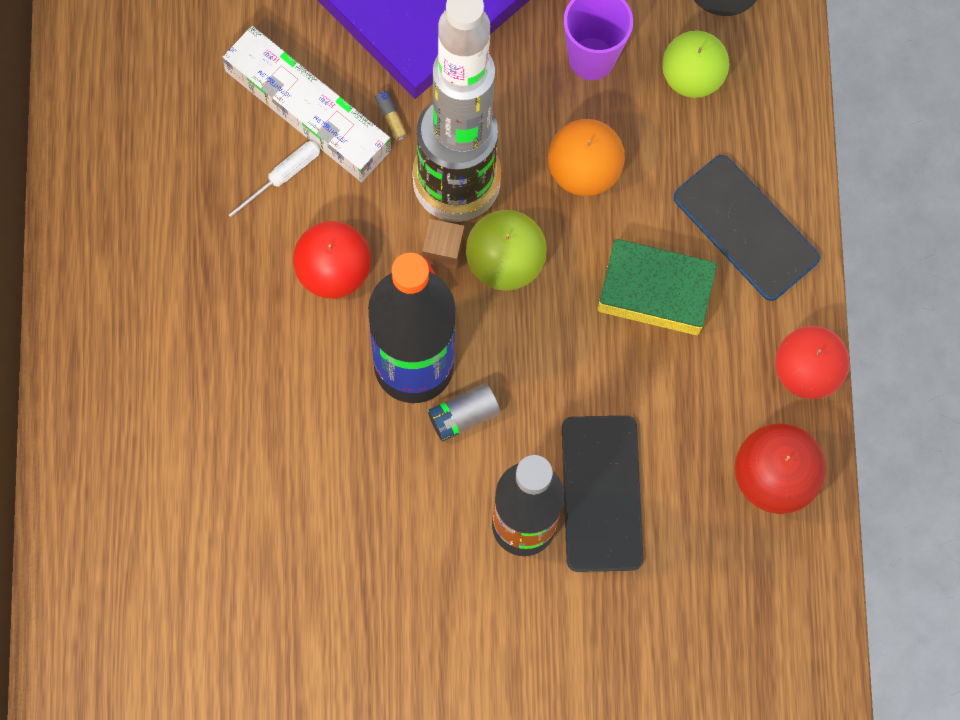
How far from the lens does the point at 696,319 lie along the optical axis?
6.844 feet

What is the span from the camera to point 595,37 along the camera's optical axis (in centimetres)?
219.0

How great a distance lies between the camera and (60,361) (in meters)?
2.100

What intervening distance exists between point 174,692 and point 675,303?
0.589 m

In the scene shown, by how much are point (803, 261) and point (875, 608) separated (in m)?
0.692

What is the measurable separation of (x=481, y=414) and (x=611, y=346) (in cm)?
14.8

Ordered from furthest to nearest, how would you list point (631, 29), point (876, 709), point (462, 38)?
1. point (876, 709)
2. point (631, 29)
3. point (462, 38)

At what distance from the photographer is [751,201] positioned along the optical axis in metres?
2.146

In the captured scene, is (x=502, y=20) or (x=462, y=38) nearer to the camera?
(x=462, y=38)

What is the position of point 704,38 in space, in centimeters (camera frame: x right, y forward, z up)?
(21.7, 213.7, 31.0)

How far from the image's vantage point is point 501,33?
2.195 metres

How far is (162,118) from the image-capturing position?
85.25 inches

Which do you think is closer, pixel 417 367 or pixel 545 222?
pixel 417 367

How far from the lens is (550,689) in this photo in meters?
2.028

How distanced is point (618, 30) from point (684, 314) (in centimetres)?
29.0

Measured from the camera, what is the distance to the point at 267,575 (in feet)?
6.728

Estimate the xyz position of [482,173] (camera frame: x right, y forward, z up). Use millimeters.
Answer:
(2, 2044, 172)

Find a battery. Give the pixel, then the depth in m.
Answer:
(391, 116), 2.155 m
